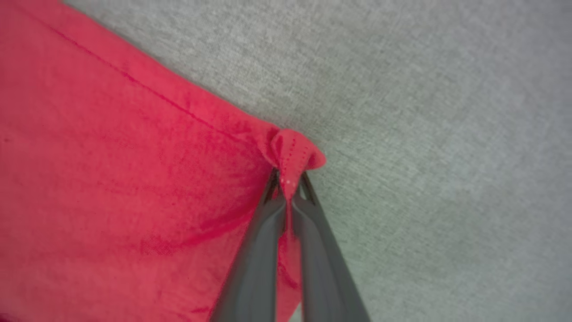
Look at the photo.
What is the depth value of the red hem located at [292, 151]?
Around 8.5 cm.

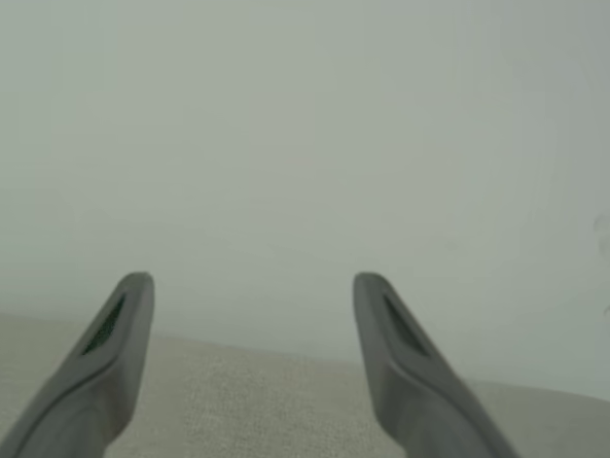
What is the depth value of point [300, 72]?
Around 54.8 cm.

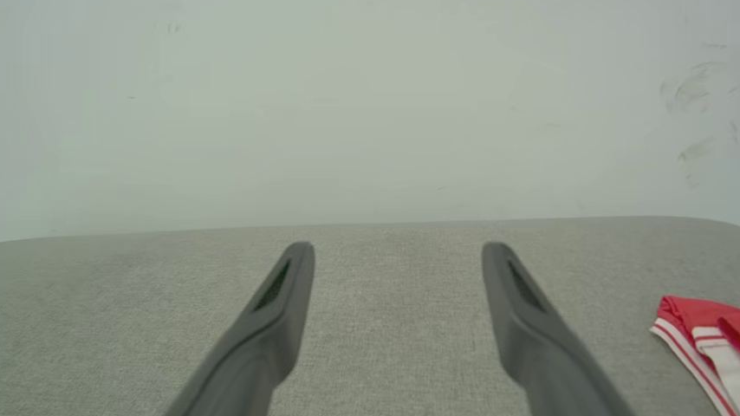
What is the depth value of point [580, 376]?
Around 6.7 cm.

